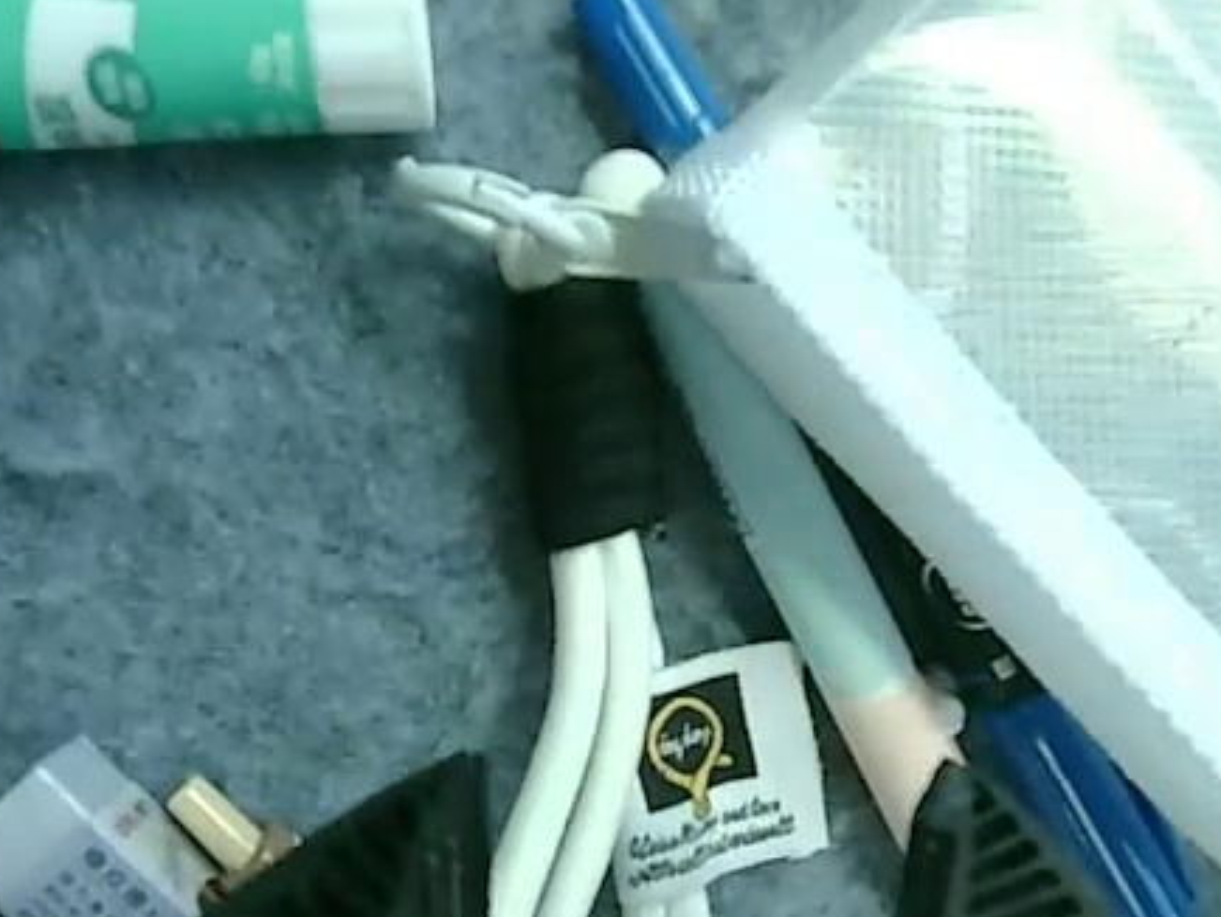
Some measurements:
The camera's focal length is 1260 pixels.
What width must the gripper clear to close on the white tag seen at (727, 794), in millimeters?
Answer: 23 millimeters
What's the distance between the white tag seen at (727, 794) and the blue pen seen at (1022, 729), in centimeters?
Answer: About 3.9 centimeters apart.
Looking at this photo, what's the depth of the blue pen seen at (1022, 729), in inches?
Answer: Depth: 6.3 inches.
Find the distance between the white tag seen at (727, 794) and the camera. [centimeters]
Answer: Depth: 15.2 centimeters.
